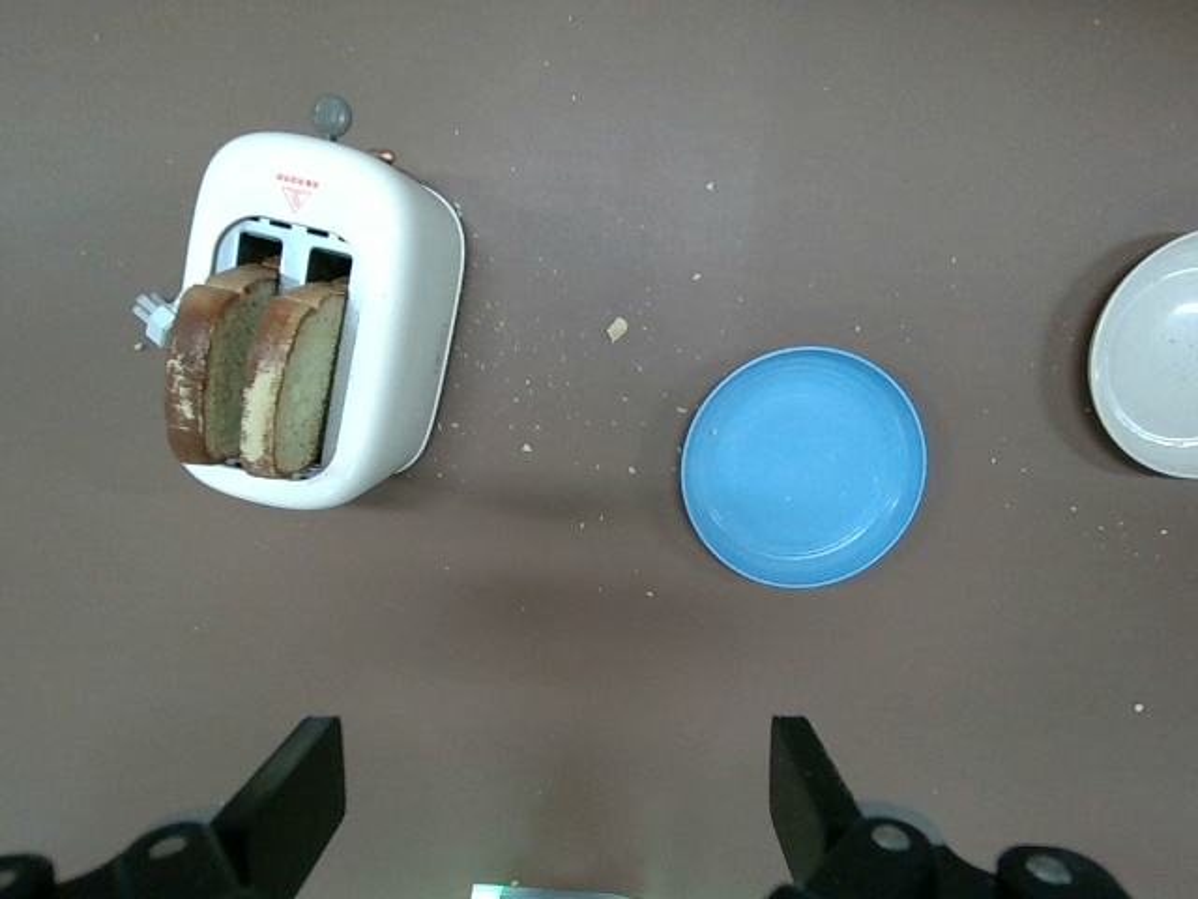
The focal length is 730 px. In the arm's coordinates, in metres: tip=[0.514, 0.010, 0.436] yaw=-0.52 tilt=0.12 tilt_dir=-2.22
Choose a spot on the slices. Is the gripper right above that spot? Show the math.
Slices: at (261, 366)
Spot straight below the gripper: (601, 421)
Gap right in the image ≈ -0.163 m
Gap up in the image ≈ 0.068 m
Image right, in the arm's axes = (cos(yaw), sin(yaw)) = (cos(-0.52), sin(-0.52)) = (0.868, -0.497)
Image up, in the arm's axes = (-sin(yaw), cos(yaw)) = (0.497, 0.868)
Move = gap right × image right + gap up × image up = -0.163 × (0.868, -0.497) + 0.068 × (0.497, 0.868) = (-0.108, 0.140) m
New position = tip + move = (0.514, 0.010) + (-0.108, 0.140) = (0.406, 0.150) m
Length of the move = √((-0.108)² + 0.140²) = 0.177 m
Lined up (within 0.02 m)? 0.177 ≥ 0.02, so no
